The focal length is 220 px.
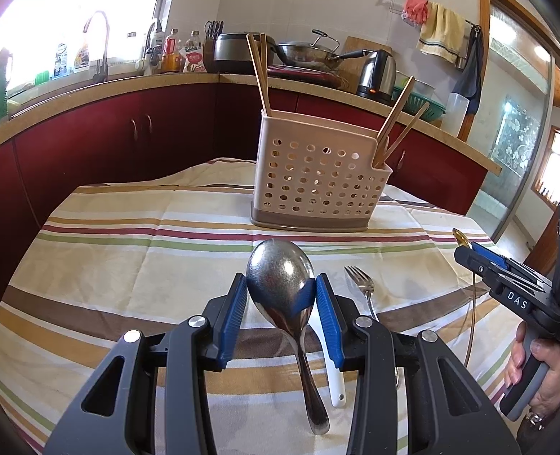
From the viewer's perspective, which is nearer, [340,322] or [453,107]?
[340,322]

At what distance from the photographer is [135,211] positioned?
0.28 metres

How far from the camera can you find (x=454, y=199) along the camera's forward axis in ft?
2.08

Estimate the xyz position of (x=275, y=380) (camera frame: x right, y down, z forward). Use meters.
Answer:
(-0.004, 0.127, 0.153)

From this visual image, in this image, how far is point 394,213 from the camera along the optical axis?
401 millimetres

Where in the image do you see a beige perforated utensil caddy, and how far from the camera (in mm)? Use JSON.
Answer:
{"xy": [318, 184], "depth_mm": 273}

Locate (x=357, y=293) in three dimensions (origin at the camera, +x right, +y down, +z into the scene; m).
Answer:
(0.090, 0.077, 0.239)

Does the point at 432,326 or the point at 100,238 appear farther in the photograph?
the point at 100,238

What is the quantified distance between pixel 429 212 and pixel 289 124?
0.43 meters

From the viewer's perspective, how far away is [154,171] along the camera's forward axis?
66.7cm

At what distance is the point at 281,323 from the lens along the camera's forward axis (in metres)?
0.11

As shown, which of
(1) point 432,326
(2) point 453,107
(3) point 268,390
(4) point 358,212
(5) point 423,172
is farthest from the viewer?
(2) point 453,107

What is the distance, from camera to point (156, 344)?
64mm

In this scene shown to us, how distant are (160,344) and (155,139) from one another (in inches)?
29.24

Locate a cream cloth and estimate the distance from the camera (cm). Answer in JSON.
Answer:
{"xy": [120, 266], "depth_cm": 20.7}

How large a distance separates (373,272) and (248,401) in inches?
8.43

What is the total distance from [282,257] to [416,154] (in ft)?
2.36

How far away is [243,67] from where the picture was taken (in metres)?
0.82

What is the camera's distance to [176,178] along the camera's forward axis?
1.403 ft
